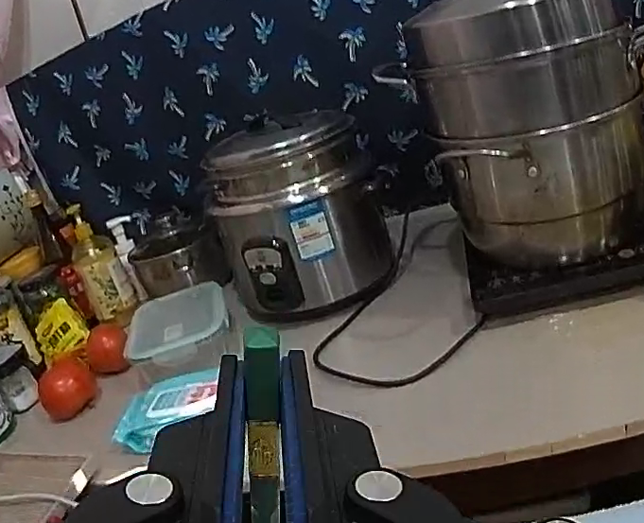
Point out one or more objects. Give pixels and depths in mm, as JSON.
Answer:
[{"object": "green chopstick", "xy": [264, 502], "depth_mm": 113}]

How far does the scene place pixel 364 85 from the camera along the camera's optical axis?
0.96 m

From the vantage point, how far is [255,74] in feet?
3.22

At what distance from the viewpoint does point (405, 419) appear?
57.8 centimetres

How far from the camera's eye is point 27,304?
91.4cm

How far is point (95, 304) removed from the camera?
97.9 centimetres

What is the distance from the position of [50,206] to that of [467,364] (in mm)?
911

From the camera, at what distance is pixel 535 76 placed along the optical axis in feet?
1.83

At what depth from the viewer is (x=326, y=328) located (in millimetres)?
802

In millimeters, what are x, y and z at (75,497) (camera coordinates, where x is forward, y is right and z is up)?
(566, -264, -264)

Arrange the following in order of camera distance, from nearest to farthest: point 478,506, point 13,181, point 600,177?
point 478,506
point 600,177
point 13,181

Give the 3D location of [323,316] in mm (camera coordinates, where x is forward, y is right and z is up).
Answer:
(832, 3, -78)

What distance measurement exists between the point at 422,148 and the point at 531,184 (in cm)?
43.1

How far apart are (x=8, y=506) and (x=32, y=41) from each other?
100.4 cm

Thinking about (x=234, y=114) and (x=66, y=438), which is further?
(x=234, y=114)

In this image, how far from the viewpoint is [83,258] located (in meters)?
0.97

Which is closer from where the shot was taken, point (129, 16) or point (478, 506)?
point (478, 506)

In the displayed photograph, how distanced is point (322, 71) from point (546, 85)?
485 mm
